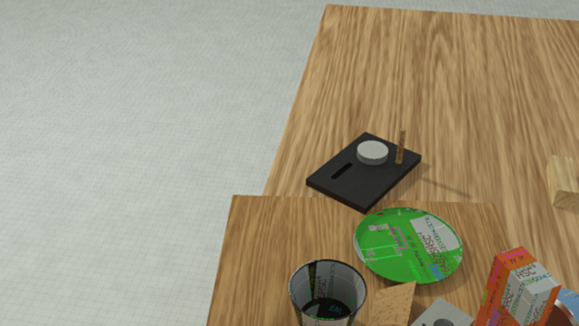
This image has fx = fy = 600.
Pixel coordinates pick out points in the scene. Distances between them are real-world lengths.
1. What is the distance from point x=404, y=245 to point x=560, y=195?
approx. 0.256 metres
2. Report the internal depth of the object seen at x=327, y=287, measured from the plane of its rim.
approx. 0.066 metres
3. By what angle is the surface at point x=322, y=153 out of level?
approx. 0 degrees
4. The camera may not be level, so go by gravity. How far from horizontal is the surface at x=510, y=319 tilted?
approx. 90 degrees
